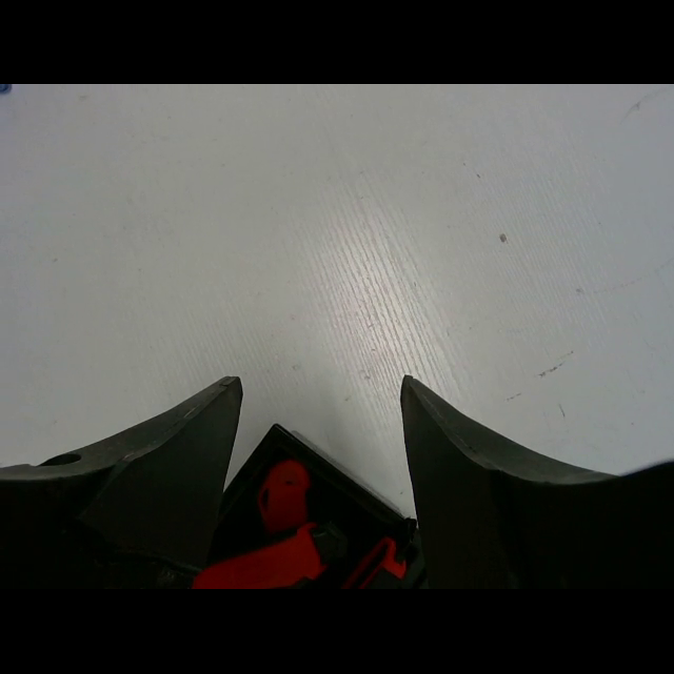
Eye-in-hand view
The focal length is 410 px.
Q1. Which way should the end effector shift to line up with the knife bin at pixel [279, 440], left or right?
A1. left

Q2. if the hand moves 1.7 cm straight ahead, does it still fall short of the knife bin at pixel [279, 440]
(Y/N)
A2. Y

